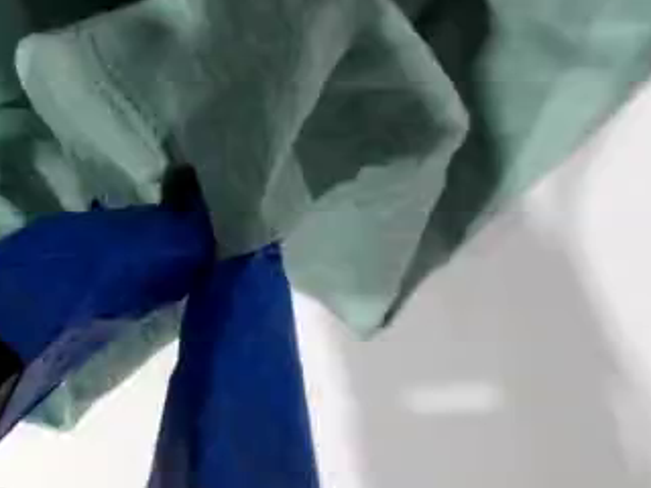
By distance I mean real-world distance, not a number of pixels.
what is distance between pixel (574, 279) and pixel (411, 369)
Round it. 4 cm.
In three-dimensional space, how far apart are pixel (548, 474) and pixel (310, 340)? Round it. 6 cm.
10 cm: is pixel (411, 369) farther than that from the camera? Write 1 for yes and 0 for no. 1
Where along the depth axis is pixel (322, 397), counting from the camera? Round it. 24 cm.
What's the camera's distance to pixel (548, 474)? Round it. 23 cm.
